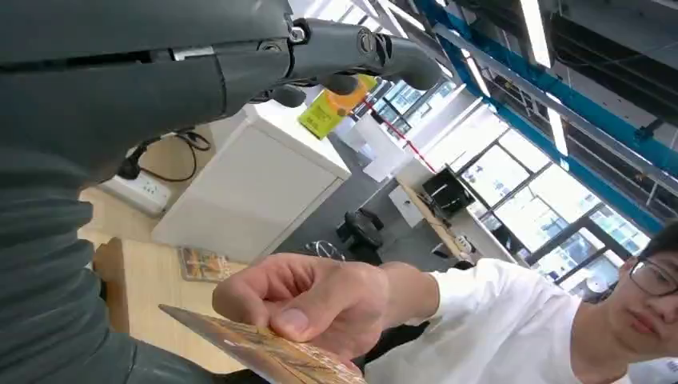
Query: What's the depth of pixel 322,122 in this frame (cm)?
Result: 52.5 centimeters.
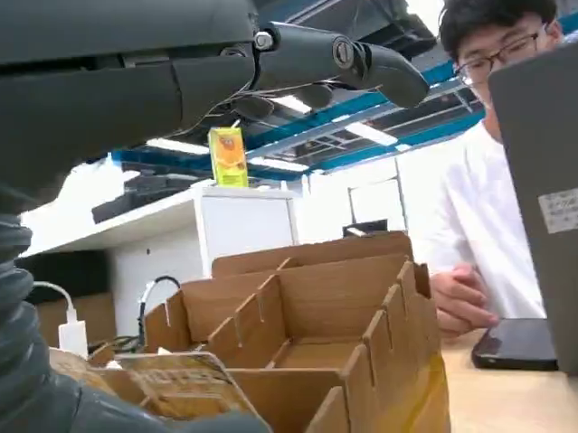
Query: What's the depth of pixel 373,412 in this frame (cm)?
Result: 15.7 centimeters.
